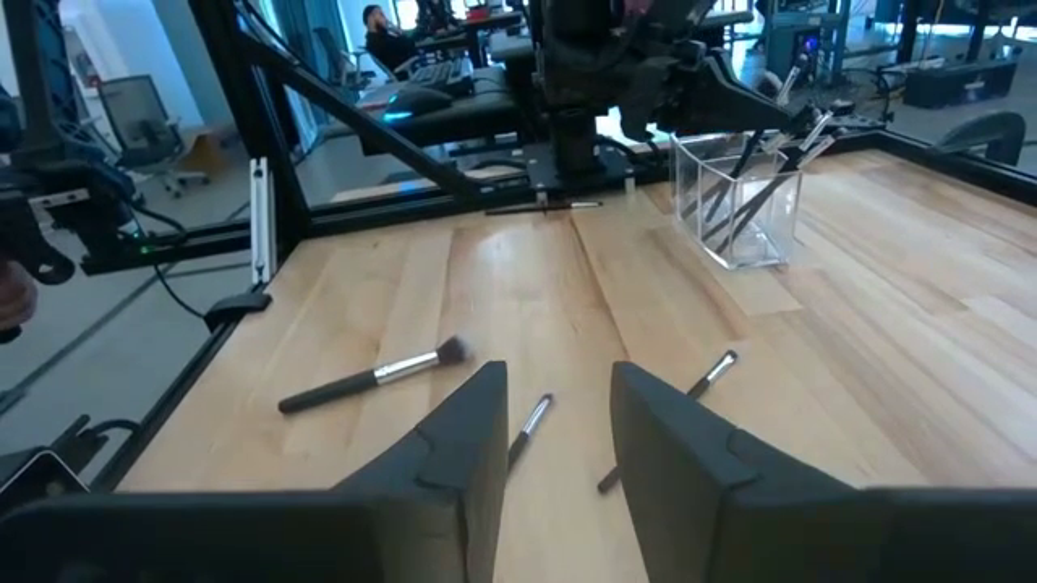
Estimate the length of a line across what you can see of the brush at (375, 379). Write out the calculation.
True size ≈ 13.3 cm
Opposite edges: (284, 413), (466, 346)
Apparent size = √((466 - 284)² + (413 - 346)²) = 194 px
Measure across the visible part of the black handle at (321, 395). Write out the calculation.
True size ≈ 6.7 cm
Opposite edges: (279, 409), (374, 378)
Apparent size = √((374 - 279)² + (409 - 378)²) = 100 px
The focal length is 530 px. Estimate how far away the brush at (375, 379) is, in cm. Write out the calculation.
Depth = focal length × true size / apparent size = 530 × 13.3 / 194 = 36.3 cm
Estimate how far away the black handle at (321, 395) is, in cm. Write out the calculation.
Depth = focal length × true size / apparent size = 530 × 6.7 / 100 = 35.5 cm
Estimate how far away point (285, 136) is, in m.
0.615
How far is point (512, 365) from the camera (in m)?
0.371
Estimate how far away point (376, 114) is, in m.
0.948
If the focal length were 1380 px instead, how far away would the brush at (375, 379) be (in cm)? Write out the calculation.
Depth = focal length × true size / apparent size = 1380 × 13.3 / 194 = 94.6 cm
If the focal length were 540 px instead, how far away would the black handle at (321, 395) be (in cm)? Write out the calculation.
Depth = focal length × true size / apparent size = 540 × 6.7 / 100 = 36.2 cm
